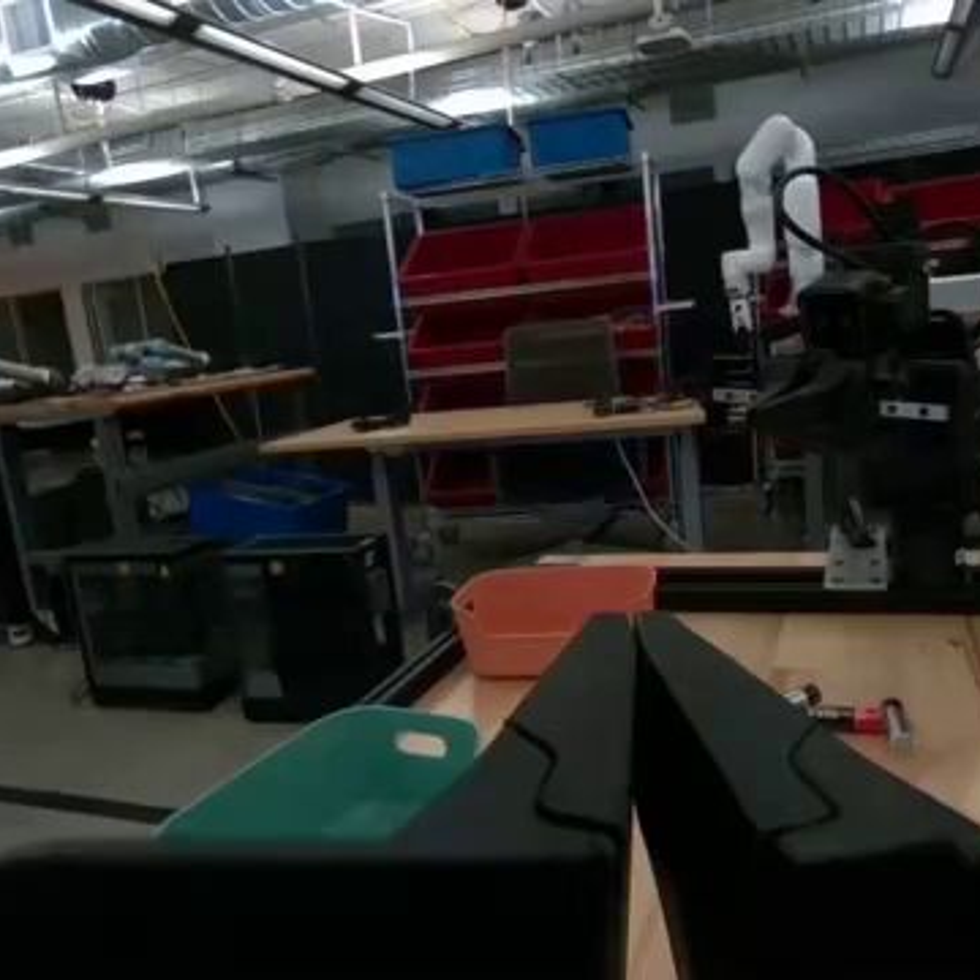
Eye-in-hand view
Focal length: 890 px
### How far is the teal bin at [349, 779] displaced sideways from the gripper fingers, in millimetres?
left 121

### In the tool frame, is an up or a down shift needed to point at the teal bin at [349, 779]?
down

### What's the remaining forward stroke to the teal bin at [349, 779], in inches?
12.4

